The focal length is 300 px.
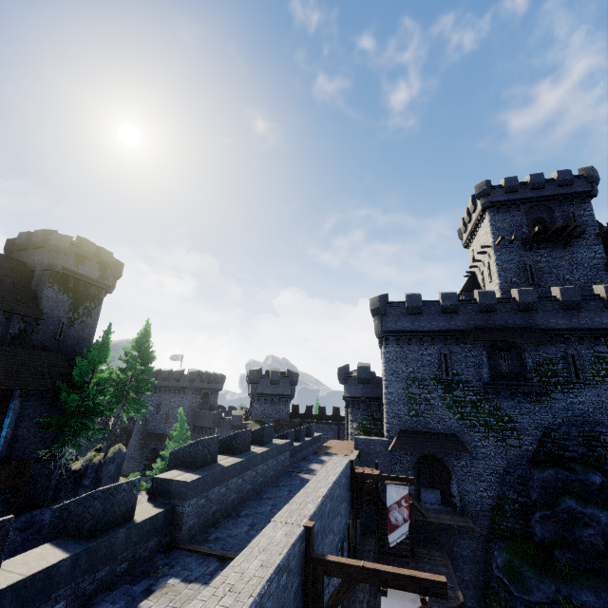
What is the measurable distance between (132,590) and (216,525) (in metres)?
3.77

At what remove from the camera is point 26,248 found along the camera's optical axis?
2984cm

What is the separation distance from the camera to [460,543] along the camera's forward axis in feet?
74.2

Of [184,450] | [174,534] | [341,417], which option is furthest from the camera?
[341,417]

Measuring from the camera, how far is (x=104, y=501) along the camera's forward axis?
23.4 ft

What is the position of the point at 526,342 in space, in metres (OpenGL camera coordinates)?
(18.57, -3.21, -25.34)

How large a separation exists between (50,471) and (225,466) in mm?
23871

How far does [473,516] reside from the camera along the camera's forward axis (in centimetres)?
2297

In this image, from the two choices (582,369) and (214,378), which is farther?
(214,378)

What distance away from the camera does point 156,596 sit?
6.62 m

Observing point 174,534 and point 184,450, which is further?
point 184,450

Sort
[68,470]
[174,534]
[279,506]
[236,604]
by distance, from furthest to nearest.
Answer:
[68,470] > [279,506] > [174,534] > [236,604]

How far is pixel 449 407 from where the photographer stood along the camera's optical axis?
83.6ft

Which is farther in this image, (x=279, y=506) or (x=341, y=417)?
(x=341, y=417)

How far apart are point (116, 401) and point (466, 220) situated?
1819 inches

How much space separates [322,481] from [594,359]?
982 inches

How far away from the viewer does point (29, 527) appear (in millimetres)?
20078

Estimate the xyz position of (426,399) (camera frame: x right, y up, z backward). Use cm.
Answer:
(1048, -820, -2609)

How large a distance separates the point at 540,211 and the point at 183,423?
48.6 meters

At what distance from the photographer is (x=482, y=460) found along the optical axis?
78.2 feet

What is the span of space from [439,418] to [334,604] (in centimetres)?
2111

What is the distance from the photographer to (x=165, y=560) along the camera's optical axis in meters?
8.00

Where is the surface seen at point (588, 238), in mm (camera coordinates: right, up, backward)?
(29394, 6723, -31406)
